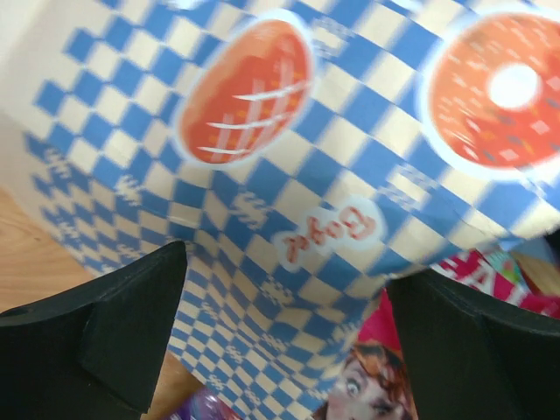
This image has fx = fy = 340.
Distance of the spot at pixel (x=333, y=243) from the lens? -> 11.0 cm
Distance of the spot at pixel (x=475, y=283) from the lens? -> 35.5 cm
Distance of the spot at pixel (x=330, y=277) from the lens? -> 11.5 cm
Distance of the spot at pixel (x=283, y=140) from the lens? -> 10.8 cm
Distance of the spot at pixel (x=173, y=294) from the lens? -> 13.6 cm
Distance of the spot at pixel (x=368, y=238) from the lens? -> 10.6 cm
